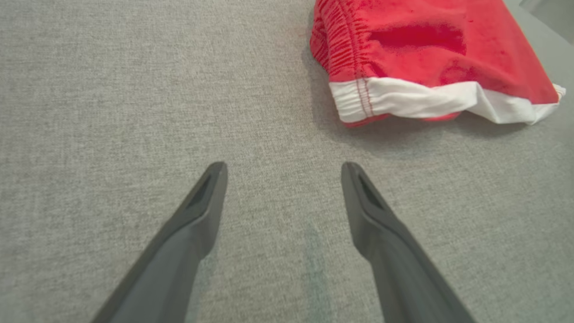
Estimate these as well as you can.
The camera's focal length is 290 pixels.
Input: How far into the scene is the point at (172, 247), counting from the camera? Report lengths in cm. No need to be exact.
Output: 7 cm
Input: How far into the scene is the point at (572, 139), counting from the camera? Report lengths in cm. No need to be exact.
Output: 25 cm
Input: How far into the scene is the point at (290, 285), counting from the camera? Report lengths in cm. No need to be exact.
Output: 12 cm
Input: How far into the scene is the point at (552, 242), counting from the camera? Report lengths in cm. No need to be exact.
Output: 18 cm
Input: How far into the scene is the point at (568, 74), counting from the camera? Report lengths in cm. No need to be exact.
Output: 34 cm
